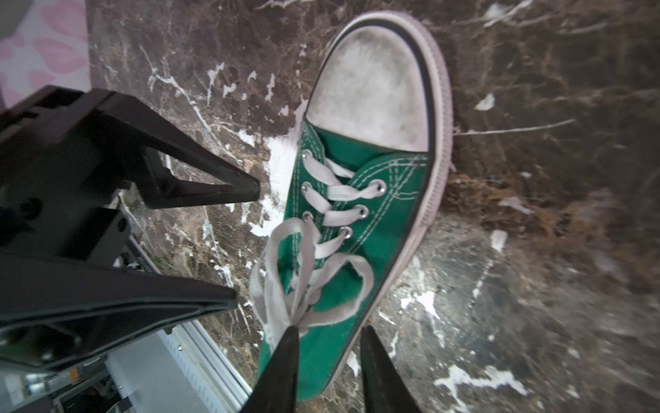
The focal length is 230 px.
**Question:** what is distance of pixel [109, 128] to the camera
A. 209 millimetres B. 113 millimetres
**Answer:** B

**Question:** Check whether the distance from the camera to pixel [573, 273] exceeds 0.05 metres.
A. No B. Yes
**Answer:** B

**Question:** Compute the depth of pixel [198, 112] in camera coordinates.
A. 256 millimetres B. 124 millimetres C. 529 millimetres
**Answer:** A

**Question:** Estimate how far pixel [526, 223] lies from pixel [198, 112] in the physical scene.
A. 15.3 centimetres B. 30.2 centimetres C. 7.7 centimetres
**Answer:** B

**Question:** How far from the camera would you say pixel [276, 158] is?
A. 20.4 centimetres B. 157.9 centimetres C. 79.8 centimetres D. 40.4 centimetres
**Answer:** A

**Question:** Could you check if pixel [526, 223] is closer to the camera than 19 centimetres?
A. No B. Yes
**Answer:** B

